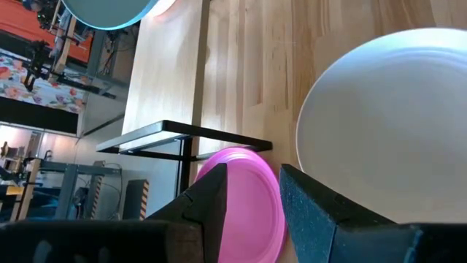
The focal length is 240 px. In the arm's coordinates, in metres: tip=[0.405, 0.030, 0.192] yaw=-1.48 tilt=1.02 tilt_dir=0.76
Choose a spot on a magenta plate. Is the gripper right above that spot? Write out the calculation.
Magenta plate: at (248, 201)
Spot straight below the gripper: (382, 203)
Offset right in the picture ≈ -0.179 m
Offset up in the picture ≈ 0.016 m
Picture right, in the arm's axes = (cos(yaw), sin(yaw)) = (cos(-1.48), sin(-1.48)) = (0.091, -0.996)
Picture up, in the arm's axes = (-sin(yaw), cos(yaw)) = (0.996, 0.091)
Move = offset right × picture right + offset up × picture up = -0.179 × (0.091, -0.996) + 0.016 × (0.996, 0.091) = (0.000, 0.180) m
Target = tip + move = (0.405, 0.030) + (0.000, 0.180) = (0.405, 0.210) m
Distance to move = √(0.000² + 0.180²) = 0.180 m
Lined up (within 0.02 m)? 0.180 ≥ 0.02, so no
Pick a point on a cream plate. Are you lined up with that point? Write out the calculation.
Cream plate: at (394, 124)
Spot straight below the gripper: (382, 203)
Offset right in the picture ≈ 0.027 m
Offset up in the picture ≈ 0.078 m
Picture right, in the arm's axes = (cos(yaw), sin(yaw)) = (cos(-1.48), sin(-1.48)) = (0.091, -0.996)
Picture up, in the arm's axes = (-sin(yaw), cos(yaw)) = (0.996, 0.091)
Move = offset right × picture right + offset up × picture up = 0.027 × (0.091, -0.996) + 0.078 × (0.996, 0.091) = (0.080, -0.020) m
Target = tip + move = (0.405, 0.030) + (0.080, -0.020) = (0.485, 0.010) m
Distance to move = √(0.080² + (-0.020)²) = 0.082 m
Lined up (within 0.02 m)? 0.082 ≥ 0.02, so no
